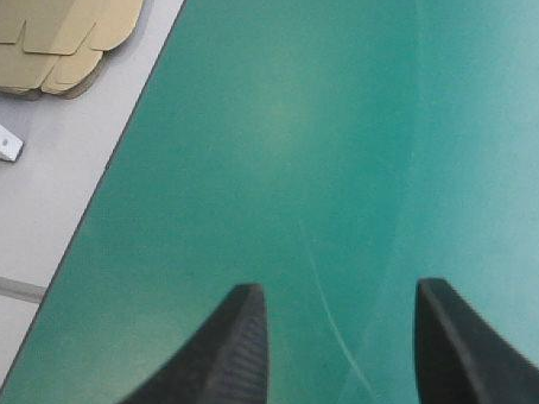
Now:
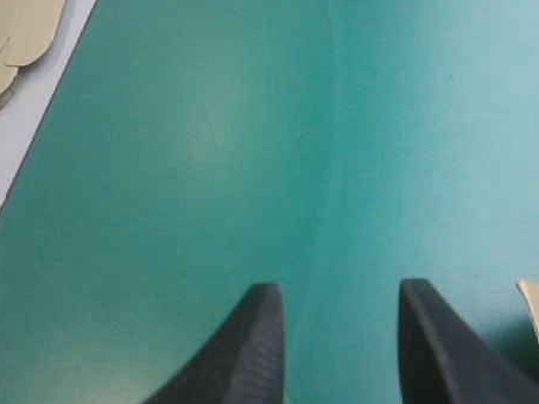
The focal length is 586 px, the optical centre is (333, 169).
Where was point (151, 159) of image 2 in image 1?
[238, 141]
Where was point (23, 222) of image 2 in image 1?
[121, 194]
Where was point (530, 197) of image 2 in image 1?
out of view
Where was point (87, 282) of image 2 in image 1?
[176, 252]
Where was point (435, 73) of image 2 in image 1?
[521, 64]
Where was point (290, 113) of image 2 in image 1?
[372, 101]
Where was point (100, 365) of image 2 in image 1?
[186, 330]
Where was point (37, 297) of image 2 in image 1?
[131, 263]
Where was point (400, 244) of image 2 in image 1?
[479, 233]
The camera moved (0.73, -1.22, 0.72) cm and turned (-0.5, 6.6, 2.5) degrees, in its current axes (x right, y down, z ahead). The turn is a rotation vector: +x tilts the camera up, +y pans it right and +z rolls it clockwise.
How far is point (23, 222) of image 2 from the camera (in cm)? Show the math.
In image 1: (121, 194)
Lens distortion: small
Without the rotation = (121, 194) rotated by (0.5, -6.6, -2.5) degrees = (42, 201)
Shift in y = 201 - 222 = -21 px
Pixels from centre = 201 - 169 = 32 px
Depth = (focal length * move down - pixels from centre * move ahead) / shift = (586 * (-1.22) - 32 * 0.72) / (-21) = (-714.92 - 23.04) / (-21) = -737.96 / (-21) = 35.1 cm
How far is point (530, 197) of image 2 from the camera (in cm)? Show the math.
In image 1: out of view, so can't triangulate
Estimated depth ~ 35.0 cm
